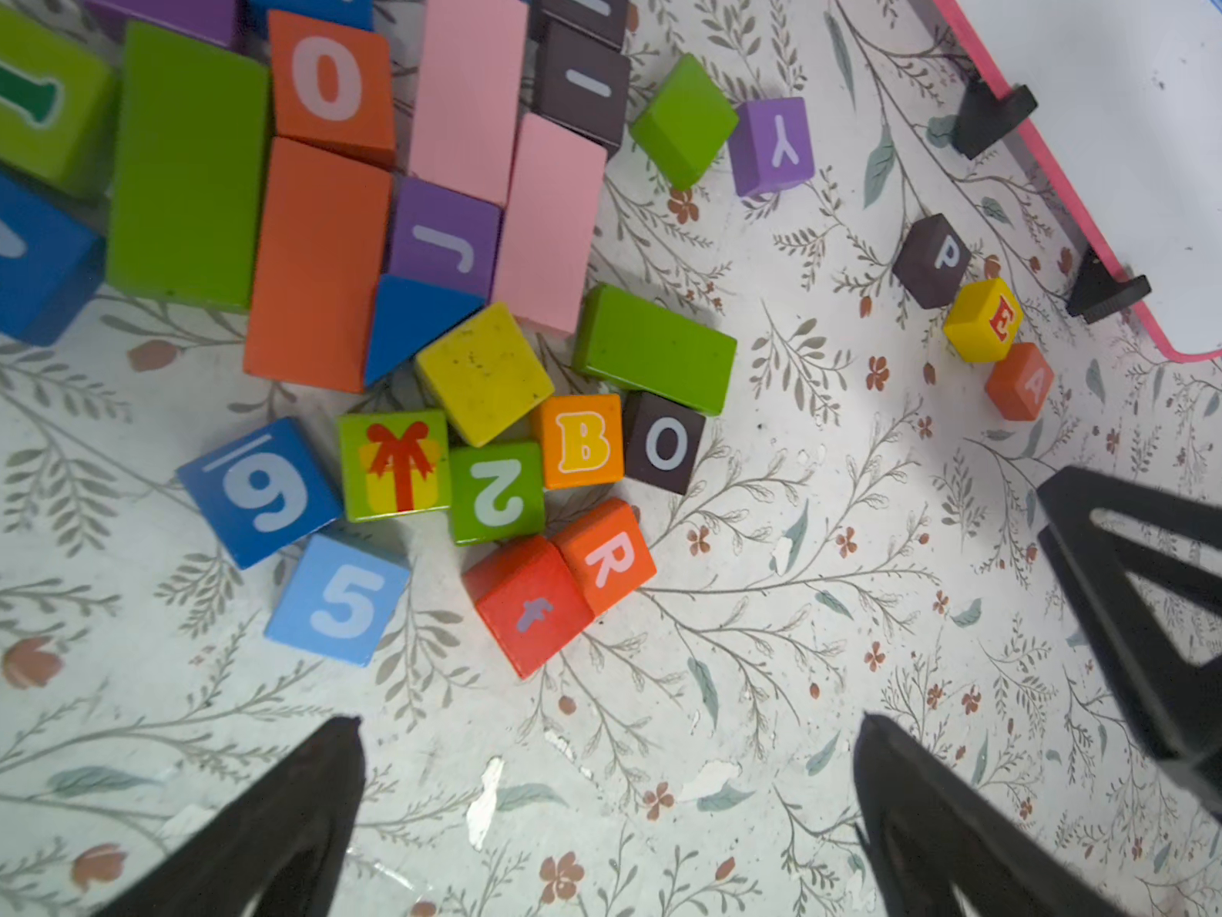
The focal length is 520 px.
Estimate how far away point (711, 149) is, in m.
0.196
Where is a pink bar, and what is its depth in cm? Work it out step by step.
Location: (557, 163)
Edges: (505, 216), (593, 232)
Size in the image = sqrt((593 - 505)^2 + (232 - 216)^2) = 89 px
Physical size ≈ 2.9 cm
Distance from the camera = focal length * physical size / size in the image = 520 * 2.9 / 89 = 16.9 cm
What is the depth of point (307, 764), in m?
0.080
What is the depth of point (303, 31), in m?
0.138
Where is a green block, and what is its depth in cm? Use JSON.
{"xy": [197, 109], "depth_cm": 12.9}
